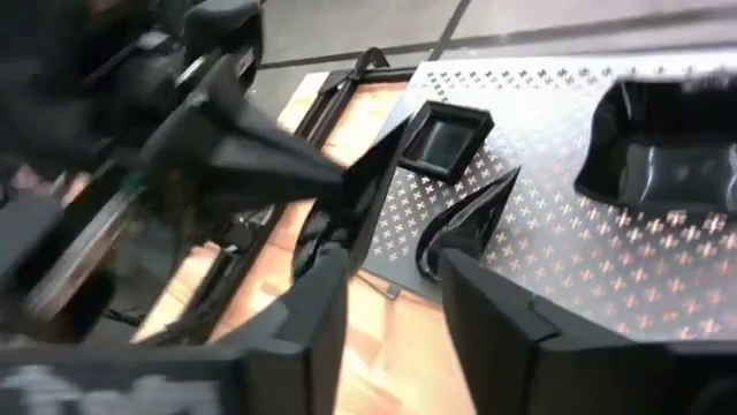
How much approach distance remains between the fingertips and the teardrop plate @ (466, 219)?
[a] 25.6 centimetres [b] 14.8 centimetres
[b] 14.8 centimetres
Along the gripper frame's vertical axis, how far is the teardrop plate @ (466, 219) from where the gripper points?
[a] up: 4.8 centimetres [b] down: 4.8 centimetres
[b] down: 4.8 centimetres
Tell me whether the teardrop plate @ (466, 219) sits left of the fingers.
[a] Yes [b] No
[b] No
